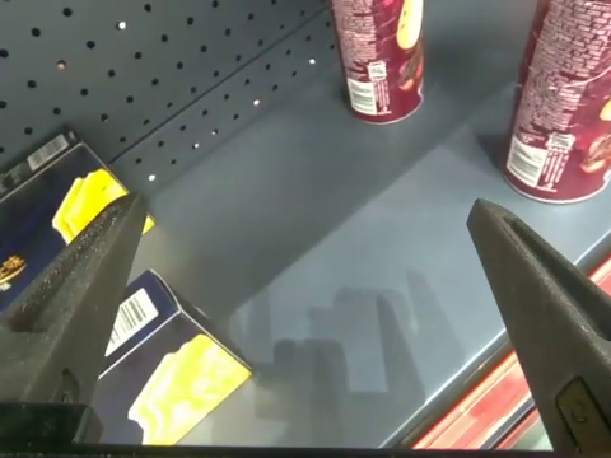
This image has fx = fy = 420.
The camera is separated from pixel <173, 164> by 13.8in.
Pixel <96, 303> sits 3.3in from the camera.
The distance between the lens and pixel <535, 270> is 3.5in.
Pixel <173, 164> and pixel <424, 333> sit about 9.4in from each other.
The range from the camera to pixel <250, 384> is 9.9in.
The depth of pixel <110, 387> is 6.4in.
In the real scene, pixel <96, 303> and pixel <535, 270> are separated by 3.6in, point to point.
